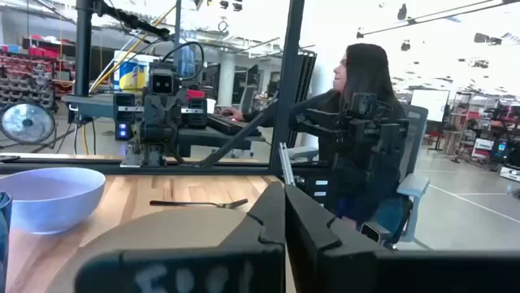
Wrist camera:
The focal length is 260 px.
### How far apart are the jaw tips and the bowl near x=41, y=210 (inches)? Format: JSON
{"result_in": 15.0}

